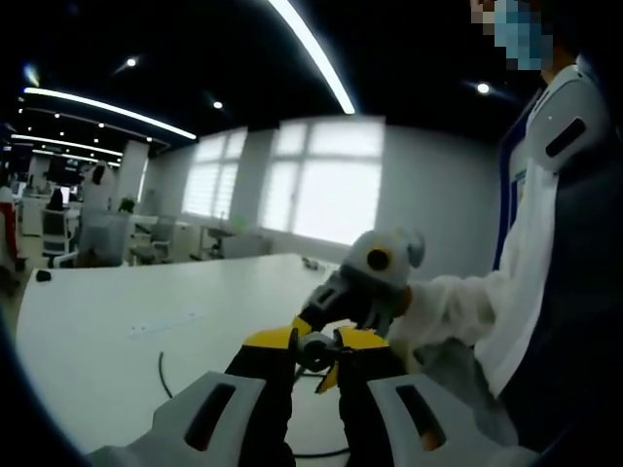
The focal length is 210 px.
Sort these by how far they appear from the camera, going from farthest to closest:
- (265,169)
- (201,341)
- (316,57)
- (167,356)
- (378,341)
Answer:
(265,169) > (316,57) > (201,341) > (167,356) > (378,341)

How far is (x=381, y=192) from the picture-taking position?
7.544 feet

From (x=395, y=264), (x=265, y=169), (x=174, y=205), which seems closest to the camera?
(x=395, y=264)

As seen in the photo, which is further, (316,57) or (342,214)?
(342,214)

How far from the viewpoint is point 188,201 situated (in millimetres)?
3651

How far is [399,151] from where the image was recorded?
2.206 m

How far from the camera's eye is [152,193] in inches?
172.80

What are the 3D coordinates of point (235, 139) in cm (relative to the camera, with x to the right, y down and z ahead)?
(-140.9, -169.4, 321.7)

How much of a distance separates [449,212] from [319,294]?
2.362m

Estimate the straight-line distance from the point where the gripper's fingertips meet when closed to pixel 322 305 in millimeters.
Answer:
81

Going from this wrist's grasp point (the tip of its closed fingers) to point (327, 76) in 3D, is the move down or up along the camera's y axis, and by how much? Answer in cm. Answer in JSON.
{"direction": "up", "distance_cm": 153.5}

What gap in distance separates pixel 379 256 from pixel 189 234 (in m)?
3.476

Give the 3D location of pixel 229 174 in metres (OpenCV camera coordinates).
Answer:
(-1.452, -1.024, 3.223)

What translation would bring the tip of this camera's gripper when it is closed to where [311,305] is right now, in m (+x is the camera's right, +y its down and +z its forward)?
(-0.005, 0.012, 0.080)

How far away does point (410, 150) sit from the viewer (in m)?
2.152

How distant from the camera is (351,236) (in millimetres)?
2459

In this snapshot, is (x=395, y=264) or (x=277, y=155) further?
(x=277, y=155)

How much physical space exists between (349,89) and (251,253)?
87.22 inches

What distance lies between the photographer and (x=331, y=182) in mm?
2560

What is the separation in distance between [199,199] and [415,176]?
3.678 metres

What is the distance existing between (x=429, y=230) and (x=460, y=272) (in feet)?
2.111

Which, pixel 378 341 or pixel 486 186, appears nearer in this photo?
pixel 378 341

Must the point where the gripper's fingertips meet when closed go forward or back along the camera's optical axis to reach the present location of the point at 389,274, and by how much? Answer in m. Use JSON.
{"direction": "forward", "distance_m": 0.086}

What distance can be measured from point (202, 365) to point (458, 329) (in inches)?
20.94

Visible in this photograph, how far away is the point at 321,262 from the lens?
6.222ft

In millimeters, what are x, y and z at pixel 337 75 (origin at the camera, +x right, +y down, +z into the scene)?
(218, -1479, 1489)

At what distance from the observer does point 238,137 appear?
3.186 meters
